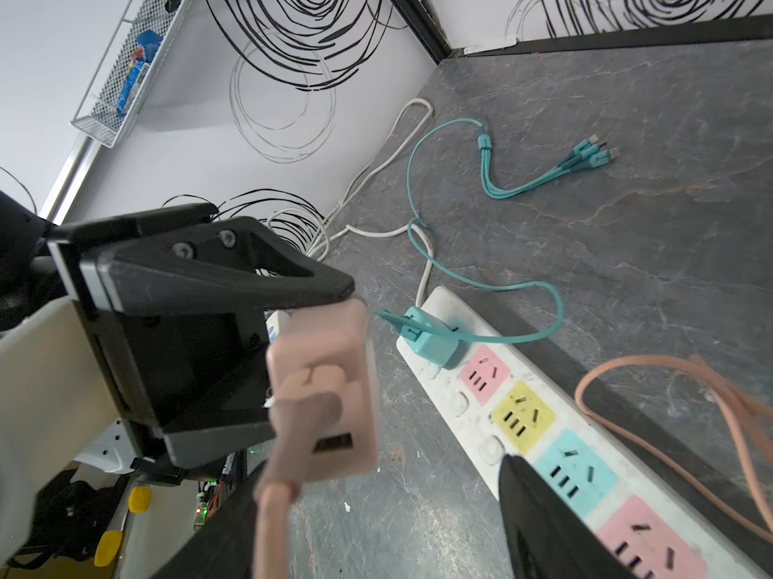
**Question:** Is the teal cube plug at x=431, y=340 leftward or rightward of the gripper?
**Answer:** right

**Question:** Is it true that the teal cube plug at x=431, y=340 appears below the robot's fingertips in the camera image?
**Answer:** no

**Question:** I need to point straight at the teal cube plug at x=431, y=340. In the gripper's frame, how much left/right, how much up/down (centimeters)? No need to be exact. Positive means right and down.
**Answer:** [3, 6]

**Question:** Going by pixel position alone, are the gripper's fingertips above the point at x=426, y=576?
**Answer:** yes

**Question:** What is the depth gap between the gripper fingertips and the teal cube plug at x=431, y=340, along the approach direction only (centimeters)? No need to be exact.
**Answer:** 15

